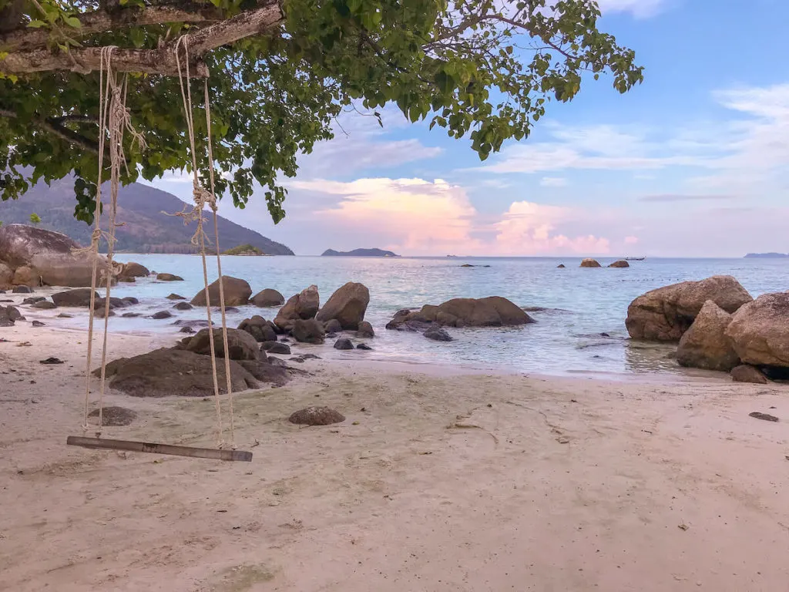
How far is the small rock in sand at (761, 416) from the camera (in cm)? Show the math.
Edge pixels: (749, 414), (778, 419)
Real size ≈ 35.3 cm
Size in pixels = √((778 - 749)² + (419 - 414)²) = 29 px
Focal length ≈ 520 px
Distance from the camera = focal length × real size / size in pixels = 520 × 35.3 / 29 = 633.0 cm
